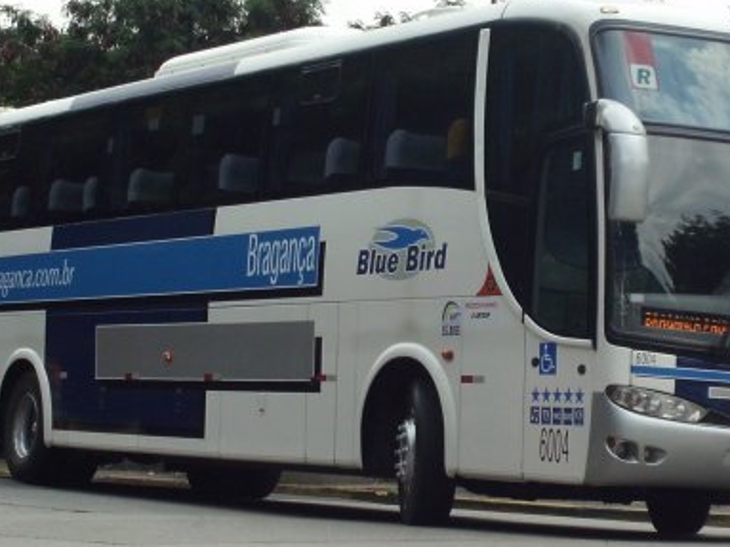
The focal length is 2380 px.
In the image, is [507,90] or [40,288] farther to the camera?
[40,288]

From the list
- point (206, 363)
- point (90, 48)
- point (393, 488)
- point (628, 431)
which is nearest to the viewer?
point (628, 431)

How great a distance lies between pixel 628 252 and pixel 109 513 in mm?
4921

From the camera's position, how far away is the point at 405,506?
17443 millimetres

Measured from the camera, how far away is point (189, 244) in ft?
68.2

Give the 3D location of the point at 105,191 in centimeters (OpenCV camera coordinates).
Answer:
(-242, -77, 2239)

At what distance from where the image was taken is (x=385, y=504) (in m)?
23.8

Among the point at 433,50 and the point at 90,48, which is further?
the point at 90,48

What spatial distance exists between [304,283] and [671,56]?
4161 mm

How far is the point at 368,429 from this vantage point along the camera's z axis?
18.3 m

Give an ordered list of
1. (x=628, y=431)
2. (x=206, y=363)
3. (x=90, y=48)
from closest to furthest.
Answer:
(x=628, y=431) < (x=206, y=363) < (x=90, y=48)

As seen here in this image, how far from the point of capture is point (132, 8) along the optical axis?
3422cm

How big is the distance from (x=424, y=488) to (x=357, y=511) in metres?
3.87

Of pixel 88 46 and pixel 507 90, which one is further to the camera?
pixel 88 46

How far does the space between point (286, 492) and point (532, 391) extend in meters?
9.40

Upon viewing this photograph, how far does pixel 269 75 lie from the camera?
20097mm

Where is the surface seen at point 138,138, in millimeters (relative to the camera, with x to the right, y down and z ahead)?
(-2080, -1242, 21957)

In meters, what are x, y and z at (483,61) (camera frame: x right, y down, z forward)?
(0.84, -1.51, 16.96)

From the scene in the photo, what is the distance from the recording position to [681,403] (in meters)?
15.7

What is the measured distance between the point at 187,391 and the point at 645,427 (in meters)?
6.31

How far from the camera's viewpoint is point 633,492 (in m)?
16.6

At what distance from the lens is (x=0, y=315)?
24.2 metres

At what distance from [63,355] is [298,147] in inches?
184
